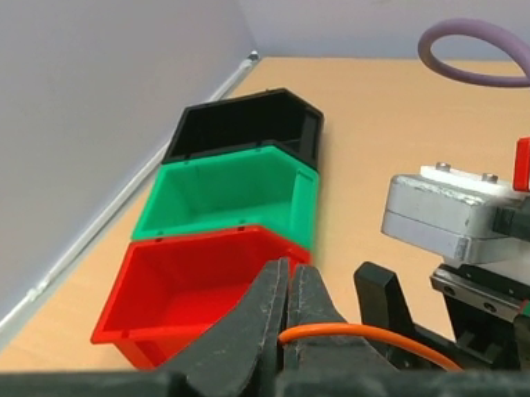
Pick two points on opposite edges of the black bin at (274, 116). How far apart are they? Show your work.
Real span: about 18.3 cm
Opposite edges: (179, 124), (321, 130)
Span in the image = sqrt((321 - 179)^2 + (130 - 124)^2) = 142 px
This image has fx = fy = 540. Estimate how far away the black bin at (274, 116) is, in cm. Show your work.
Distance = focal length * real span / span in the image = 540 * 18.3 / 142 = 69.6 cm
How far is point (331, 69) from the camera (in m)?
0.85
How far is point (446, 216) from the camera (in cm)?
18.7
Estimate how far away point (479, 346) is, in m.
0.26
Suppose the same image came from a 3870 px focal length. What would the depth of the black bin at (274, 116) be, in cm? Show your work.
Distance = focal length * real span / span in the image = 3870 * 18.3 / 142 = 498.7 cm
